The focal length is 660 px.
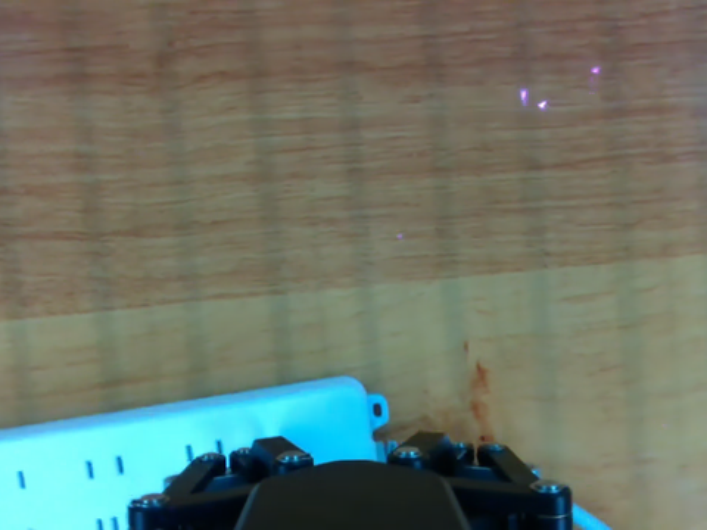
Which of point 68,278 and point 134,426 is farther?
point 68,278

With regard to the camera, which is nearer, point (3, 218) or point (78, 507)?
point (78, 507)

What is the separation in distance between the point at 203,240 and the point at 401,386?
0.371 feet

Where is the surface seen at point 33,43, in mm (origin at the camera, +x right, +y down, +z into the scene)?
(-143, -99, 301)

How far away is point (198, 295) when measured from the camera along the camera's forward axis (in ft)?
1.003

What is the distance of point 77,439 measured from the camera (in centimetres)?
27.9

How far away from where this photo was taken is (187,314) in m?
0.306

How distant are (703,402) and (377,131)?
196mm

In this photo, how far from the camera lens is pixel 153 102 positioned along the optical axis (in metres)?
0.302

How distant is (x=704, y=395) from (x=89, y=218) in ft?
0.967

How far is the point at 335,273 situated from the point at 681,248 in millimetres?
159

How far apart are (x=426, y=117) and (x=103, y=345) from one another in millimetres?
181

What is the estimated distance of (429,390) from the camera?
0.308m

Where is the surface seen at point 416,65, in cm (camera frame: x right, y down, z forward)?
(2.8, -9.0, 30.2)

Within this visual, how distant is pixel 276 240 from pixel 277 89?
0.068m

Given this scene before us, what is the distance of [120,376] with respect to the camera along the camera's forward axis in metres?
0.307

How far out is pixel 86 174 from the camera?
303 millimetres

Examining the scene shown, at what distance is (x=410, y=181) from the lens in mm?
304

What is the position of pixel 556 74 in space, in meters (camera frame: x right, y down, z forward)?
(0.091, -0.086, 0.302)

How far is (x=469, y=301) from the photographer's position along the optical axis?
30.6 cm

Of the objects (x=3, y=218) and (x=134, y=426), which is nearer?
(x=134, y=426)
